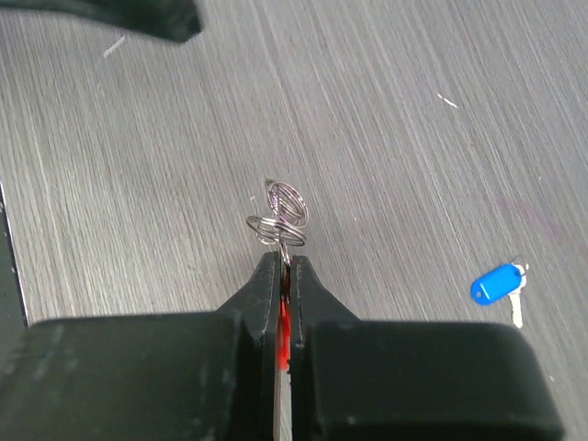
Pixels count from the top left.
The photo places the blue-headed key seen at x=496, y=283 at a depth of 30 cm.
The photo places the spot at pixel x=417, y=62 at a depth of 33 cm.
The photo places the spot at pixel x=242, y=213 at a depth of 28 cm.
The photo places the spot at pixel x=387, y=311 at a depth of 29 cm.
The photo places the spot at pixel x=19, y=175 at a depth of 26 cm.
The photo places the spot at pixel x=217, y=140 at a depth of 29 cm.
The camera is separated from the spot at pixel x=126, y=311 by 26 cm.
